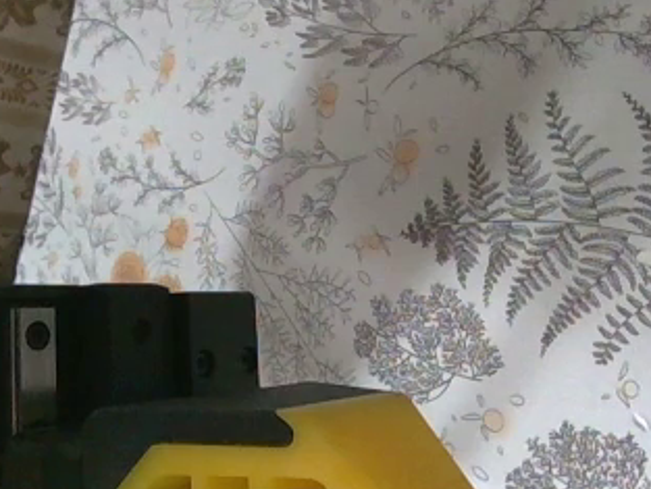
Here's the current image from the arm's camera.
How much distance separates the camera from the surface at <96, 123>? -> 54.3cm
How far from the camera would you say the surface at <606, 28> is? -> 31.0cm
depth of the surface at <240, 425> -> 13.4cm
what's the real distance the surface at <367, 13> to the surface at <96, 123> -> 23.6cm
closer to camera: the surface at <570, 80> or the surface at <367, 13>? -> The surface at <570, 80>
For this image, determine the depth of the surface at <485, 94>. -> 34.2cm
The surface at <204, 138>: more than 99cm from the lens or not? Reply YES or NO. -> NO
